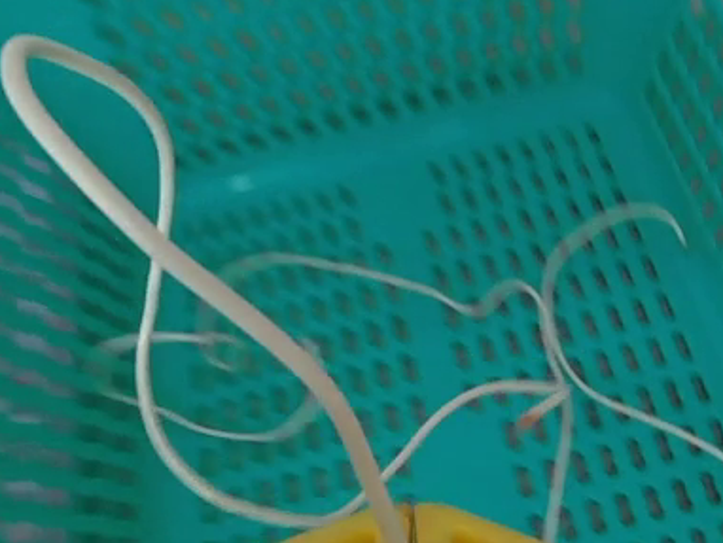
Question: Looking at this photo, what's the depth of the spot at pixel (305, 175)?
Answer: 29.4 cm

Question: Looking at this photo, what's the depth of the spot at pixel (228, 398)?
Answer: 25.7 cm

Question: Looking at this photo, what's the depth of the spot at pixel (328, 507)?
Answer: 23.4 cm

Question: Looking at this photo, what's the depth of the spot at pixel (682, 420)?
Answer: 22.5 cm

